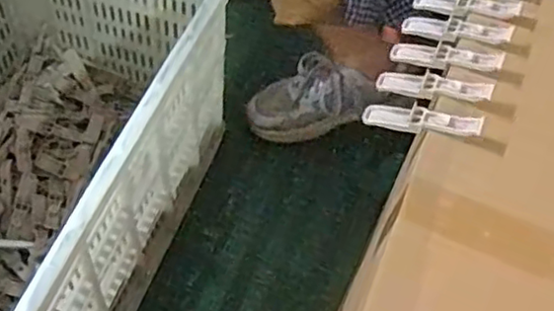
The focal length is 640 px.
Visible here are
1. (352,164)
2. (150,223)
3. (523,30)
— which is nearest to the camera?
(523,30)

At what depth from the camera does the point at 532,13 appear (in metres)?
0.69

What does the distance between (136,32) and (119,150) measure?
0.39 metres

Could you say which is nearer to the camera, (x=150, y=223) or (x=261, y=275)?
(x=150, y=223)

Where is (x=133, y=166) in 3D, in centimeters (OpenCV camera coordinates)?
(-15.1, 1.2, 65.9)

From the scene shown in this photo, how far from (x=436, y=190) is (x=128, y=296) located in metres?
0.42

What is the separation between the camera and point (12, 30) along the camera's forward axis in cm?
93.9

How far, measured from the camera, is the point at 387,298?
19.30 inches

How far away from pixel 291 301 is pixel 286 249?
0.07 m

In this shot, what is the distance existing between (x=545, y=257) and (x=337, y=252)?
0.38 meters

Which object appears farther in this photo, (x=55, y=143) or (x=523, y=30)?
(x=55, y=143)

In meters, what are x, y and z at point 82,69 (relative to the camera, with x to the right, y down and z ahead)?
(-0.317, -0.140, 1.002)

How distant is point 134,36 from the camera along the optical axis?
3.086 ft

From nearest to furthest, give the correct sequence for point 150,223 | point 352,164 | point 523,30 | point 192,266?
point 523,30
point 150,223
point 192,266
point 352,164

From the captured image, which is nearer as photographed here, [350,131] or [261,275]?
[261,275]

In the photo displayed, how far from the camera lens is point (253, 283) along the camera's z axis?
0.87 m

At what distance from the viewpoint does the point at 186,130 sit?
806 mm

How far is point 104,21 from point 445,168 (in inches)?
22.73

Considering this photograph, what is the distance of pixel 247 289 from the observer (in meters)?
0.87

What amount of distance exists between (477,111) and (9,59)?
699 mm

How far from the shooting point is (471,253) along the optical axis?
0.52 metres

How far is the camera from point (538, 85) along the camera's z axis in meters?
0.64

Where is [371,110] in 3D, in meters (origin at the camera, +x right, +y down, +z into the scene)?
(0.085, -0.043, 0.623)
